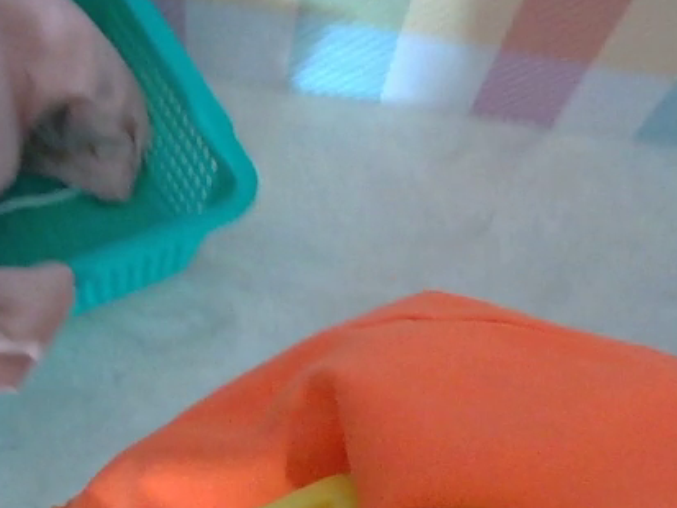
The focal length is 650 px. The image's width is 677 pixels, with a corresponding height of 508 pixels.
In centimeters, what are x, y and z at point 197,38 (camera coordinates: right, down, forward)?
(-11.7, -17.9, 54.2)

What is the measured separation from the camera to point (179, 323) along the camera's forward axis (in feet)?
1.464

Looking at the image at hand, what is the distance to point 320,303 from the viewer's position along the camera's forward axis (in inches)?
18.72

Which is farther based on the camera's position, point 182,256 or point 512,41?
point 512,41

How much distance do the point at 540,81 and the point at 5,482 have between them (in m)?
0.517

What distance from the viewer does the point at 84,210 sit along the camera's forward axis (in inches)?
18.68

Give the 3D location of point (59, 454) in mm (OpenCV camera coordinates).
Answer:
(-167, 121, 387)

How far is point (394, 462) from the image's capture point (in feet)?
0.258

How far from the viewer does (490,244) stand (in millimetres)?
535

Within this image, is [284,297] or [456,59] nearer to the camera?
[284,297]

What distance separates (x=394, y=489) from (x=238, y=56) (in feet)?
1.736

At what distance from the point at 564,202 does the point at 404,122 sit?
0.163 m

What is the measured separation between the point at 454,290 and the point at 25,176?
331mm

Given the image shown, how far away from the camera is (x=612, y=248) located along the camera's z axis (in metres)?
0.558

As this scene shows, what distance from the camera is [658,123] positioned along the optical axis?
62.4cm

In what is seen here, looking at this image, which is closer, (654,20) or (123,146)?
(123,146)

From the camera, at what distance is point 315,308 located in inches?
18.60

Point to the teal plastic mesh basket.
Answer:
[192, 176]
